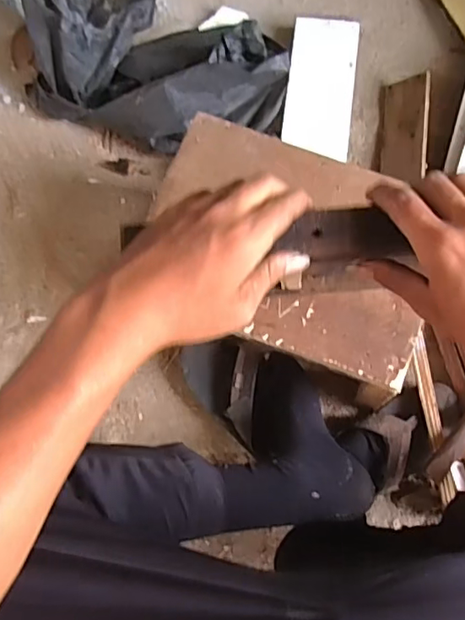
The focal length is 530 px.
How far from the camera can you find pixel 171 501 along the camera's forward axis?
1.799 ft

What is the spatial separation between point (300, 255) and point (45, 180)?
654mm

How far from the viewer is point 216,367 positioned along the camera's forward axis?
73.6 cm

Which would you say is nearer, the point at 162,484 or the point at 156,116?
the point at 162,484

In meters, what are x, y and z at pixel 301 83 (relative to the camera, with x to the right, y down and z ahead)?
(0.114, -0.351, 0.863)

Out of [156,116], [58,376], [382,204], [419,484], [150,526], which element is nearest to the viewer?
[58,376]

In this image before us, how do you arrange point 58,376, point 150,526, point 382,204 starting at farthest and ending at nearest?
1. point 150,526
2. point 382,204
3. point 58,376

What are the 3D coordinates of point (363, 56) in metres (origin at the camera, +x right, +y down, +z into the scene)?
(0.222, -0.416, 0.902)

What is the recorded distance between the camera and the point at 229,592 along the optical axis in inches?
17.33

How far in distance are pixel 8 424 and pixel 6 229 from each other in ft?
2.14

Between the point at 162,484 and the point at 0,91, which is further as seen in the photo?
the point at 0,91

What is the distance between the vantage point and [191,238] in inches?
12.32

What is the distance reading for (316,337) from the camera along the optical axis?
54.9 cm

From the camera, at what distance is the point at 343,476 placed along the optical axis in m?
0.60

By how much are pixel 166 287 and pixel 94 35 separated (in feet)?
2.11

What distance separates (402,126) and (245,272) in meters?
0.62

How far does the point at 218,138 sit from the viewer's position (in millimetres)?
629

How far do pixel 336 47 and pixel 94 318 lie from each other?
2.439ft

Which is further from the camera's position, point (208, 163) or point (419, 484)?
point (419, 484)

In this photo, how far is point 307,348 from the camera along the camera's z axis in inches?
21.58

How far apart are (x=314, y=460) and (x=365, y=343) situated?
15.9 cm

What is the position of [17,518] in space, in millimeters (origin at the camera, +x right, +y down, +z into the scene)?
(-110, 110, 287)

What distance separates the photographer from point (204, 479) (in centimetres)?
56.2
